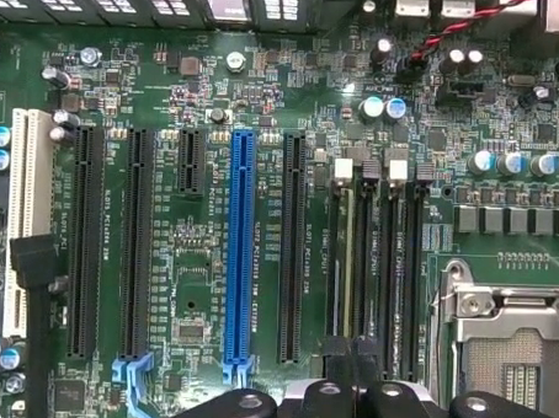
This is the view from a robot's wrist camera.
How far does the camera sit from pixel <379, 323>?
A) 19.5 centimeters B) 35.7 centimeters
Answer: A
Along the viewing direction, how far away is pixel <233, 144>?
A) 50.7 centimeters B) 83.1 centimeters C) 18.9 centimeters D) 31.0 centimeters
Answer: C
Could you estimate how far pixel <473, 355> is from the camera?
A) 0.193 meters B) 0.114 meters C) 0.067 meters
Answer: A
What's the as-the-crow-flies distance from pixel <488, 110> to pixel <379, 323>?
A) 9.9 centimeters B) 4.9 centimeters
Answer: A
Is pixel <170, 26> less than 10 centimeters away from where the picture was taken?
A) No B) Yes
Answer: A
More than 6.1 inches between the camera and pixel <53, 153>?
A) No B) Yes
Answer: B
